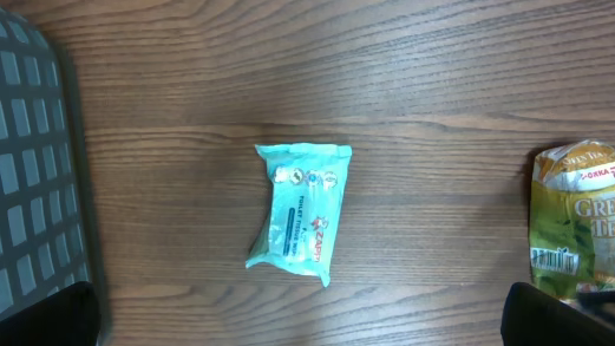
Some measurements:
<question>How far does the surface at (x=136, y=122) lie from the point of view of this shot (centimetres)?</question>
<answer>About 36 cm from the camera.</answer>
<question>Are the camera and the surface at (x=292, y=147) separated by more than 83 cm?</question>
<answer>no</answer>
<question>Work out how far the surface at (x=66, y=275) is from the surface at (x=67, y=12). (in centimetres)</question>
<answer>roughly 24 cm</answer>
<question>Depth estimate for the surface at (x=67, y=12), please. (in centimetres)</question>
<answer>Its depth is about 34 cm.</answer>
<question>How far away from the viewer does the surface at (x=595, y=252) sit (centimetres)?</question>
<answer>31 cm, roughly.</answer>
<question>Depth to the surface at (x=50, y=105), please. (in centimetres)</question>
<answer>The surface at (x=50, y=105) sits about 30 cm away.</answer>
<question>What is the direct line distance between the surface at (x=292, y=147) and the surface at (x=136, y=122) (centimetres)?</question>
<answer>About 15 cm.</answer>
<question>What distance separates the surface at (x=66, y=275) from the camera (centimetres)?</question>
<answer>31 cm from the camera.</answer>
